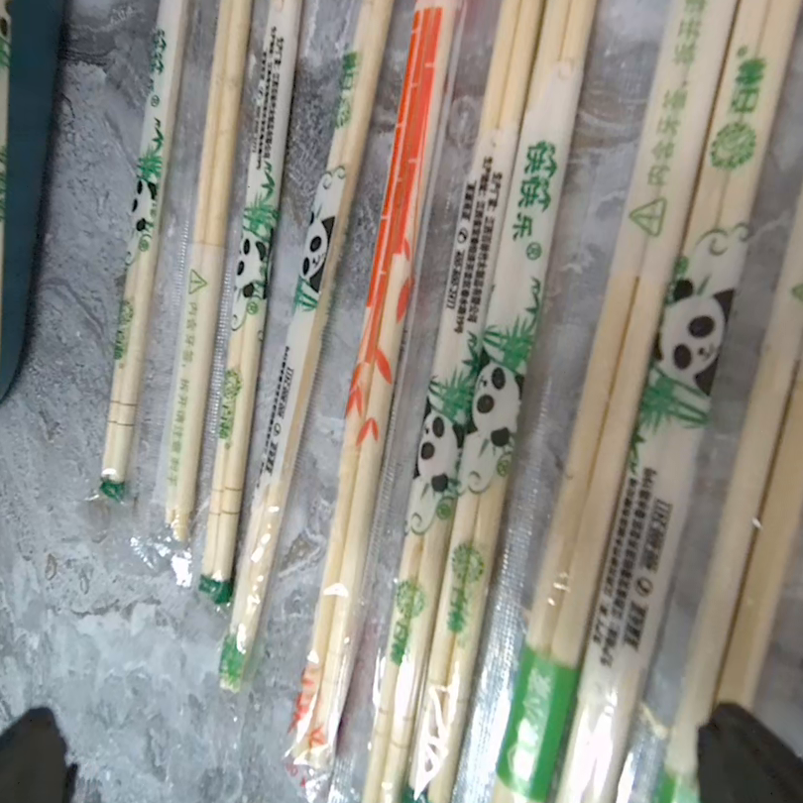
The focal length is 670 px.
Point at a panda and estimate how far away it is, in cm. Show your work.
Pixel: (496, 394)
Opposite edges: (490, 443), (501, 366)
Apparent size = √((501 - 490)² + (443 - 366)²) = 78 px
Real size ≈ 1.6 cm
Depth = focal length · real size / apparent size = 670 · 1.6 / 78 = 13.7 cm
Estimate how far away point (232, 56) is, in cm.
19.8
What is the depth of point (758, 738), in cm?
8.8
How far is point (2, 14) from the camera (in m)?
0.181
